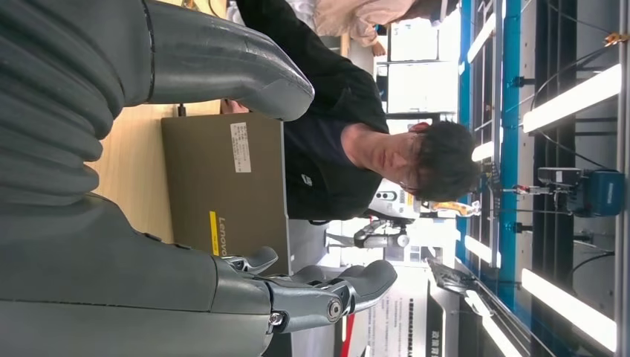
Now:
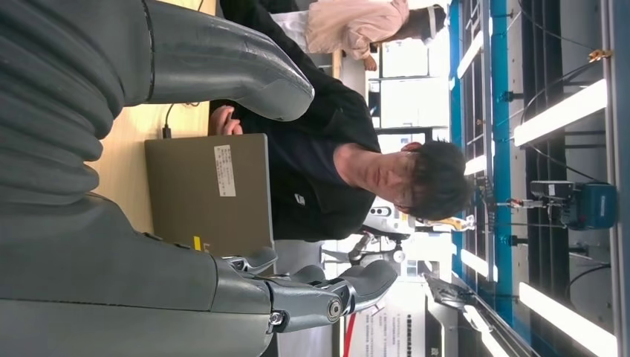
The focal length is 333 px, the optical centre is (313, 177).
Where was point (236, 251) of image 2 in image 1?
[250, 226]
